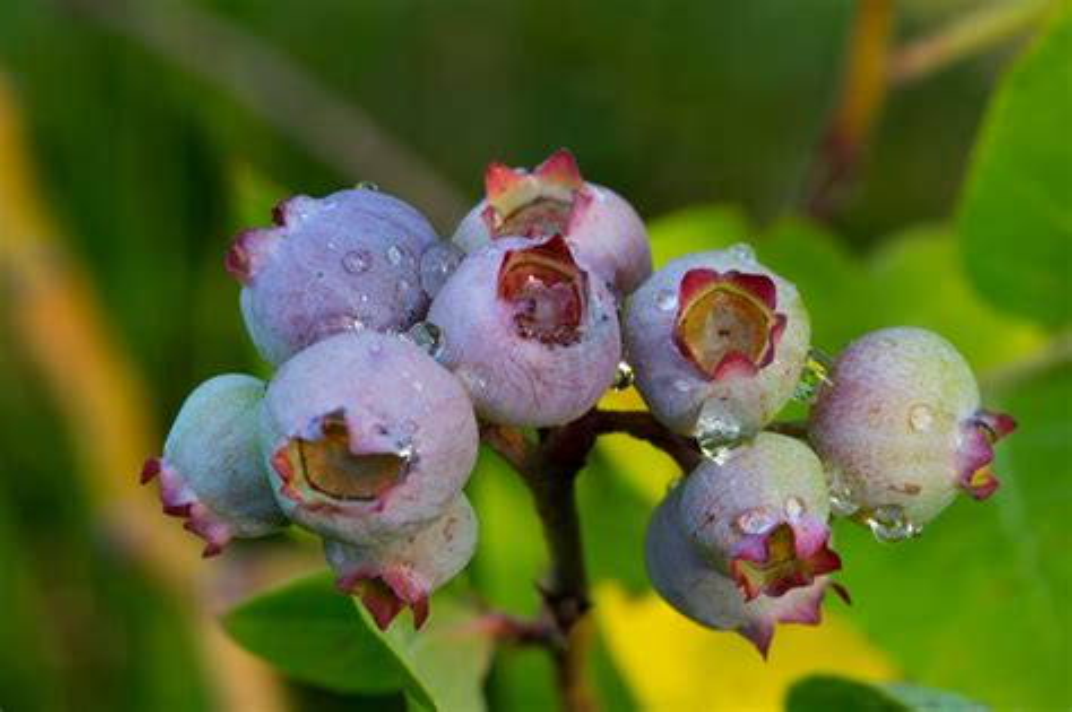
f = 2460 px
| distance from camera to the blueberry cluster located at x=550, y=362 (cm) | 12.7 |
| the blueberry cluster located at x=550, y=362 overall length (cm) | 4.3 |
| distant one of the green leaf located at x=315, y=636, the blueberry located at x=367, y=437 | green leaf |
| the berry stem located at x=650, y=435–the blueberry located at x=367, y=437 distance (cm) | 2.2 |
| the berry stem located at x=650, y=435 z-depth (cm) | 13.8 |
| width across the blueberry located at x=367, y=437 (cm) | 1.1 |
